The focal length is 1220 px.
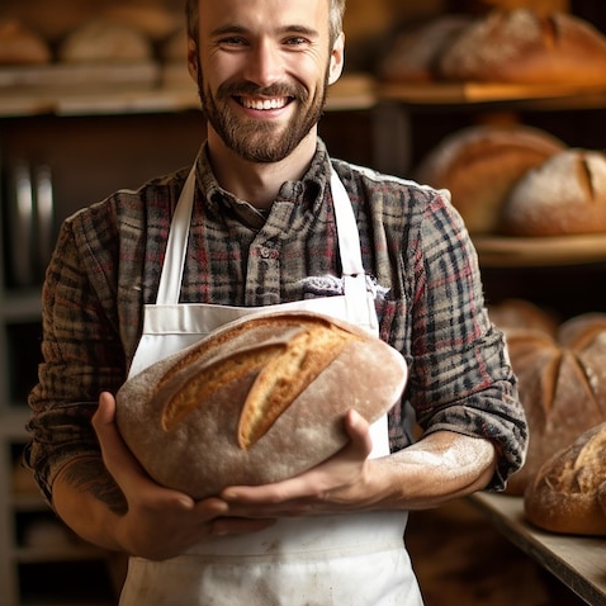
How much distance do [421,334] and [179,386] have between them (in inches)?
15.4

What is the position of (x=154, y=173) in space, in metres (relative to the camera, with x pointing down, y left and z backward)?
(-0.39, 0.45, -3.63)

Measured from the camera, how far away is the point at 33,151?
359cm

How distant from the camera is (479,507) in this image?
94.1 inches

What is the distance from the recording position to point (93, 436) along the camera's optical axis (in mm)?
1761

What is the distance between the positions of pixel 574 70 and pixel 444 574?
1.36 m

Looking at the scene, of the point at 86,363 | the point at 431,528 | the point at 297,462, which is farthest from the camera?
the point at 431,528

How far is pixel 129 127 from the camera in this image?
11.9ft

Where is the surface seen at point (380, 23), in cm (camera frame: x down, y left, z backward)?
(-84, -23, -362)

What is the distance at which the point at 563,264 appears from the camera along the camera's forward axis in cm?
314

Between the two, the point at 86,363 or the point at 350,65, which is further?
the point at 350,65

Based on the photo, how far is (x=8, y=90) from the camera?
3.26 m

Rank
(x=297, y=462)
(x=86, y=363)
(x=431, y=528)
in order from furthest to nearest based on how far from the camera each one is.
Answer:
(x=431, y=528), (x=86, y=363), (x=297, y=462)

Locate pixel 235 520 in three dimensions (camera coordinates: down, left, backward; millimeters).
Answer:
(269, 84, -1513)

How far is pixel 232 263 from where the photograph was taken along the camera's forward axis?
1.72 metres

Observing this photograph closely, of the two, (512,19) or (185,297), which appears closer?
(185,297)

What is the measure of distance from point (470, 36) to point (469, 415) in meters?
1.75

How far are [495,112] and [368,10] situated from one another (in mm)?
498

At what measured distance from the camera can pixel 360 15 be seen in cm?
361

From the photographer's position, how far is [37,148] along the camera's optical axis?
3.60m

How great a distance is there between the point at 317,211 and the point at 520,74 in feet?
5.36

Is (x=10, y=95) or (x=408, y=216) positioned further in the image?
(x=10, y=95)

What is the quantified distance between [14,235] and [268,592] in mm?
1892
